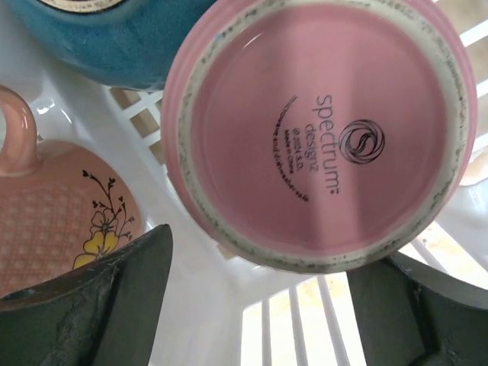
**In pixel coordinates with the origin at the top-left and y increasing downward, which has the larger y value: the pink cup seen at (320, 130) or the peach flowered mug seen at (27, 206)?**
the peach flowered mug

**Sweeping your eyes across from the right edge, would the peach flowered mug seen at (27, 206) be seen before or after the midpoint?**
after

**Assuming x increases rightward, does the pink cup seen at (320, 130) have a smaller x-coordinate than the image's centre pixel?**
no

**Starting a slow downward pan at the top of the picture, which would a viewer see before the other: the peach flowered mug seen at (27, 206) or the pink cup seen at (320, 130)?**
the pink cup

**For the peach flowered mug seen at (27, 206) and the pink cup seen at (320, 130) to be equally far from the camera by moving only the pink cup seen at (320, 130), should the pink cup seen at (320, 130) go toward the camera or away from the camera?**
away from the camera

**A point one quarter of the way from the pink cup seen at (320, 130) toward the peach flowered mug seen at (27, 206) lies on which side of the pink cup seen at (320, 130), left or right?**
left

